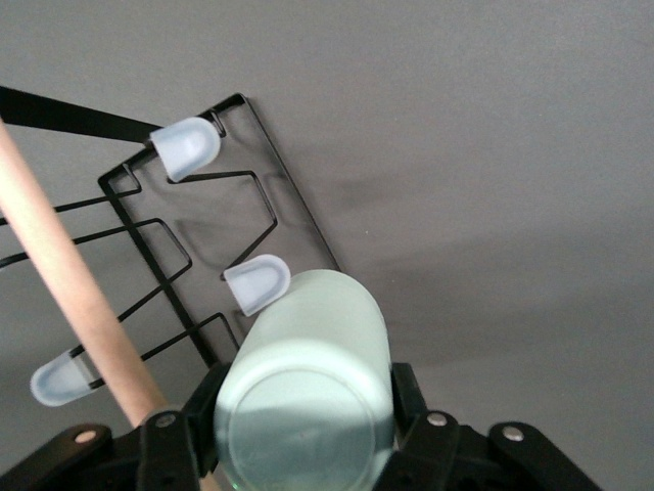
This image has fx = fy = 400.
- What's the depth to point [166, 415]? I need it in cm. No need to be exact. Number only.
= 12
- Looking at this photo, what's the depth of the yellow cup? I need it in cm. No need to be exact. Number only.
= Yellow cup not visible.
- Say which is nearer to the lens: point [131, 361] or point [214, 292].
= point [131, 361]
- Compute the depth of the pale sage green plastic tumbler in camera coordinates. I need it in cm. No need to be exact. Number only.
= 11
